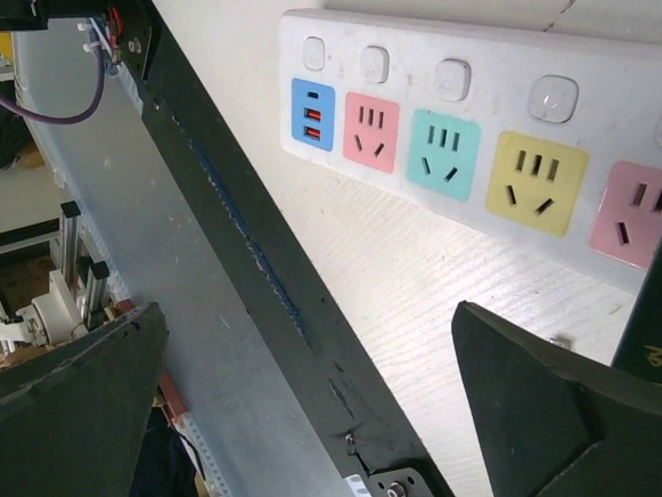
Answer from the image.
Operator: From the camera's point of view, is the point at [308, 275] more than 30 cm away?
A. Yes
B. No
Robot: A. Yes
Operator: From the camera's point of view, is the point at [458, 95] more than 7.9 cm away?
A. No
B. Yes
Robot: B. Yes
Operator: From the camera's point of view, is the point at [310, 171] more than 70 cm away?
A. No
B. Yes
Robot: A. No
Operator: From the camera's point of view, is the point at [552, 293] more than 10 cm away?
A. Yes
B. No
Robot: A. Yes
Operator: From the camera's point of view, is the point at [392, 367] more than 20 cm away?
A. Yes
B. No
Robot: A. Yes
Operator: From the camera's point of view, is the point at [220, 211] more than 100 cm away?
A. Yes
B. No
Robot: B. No
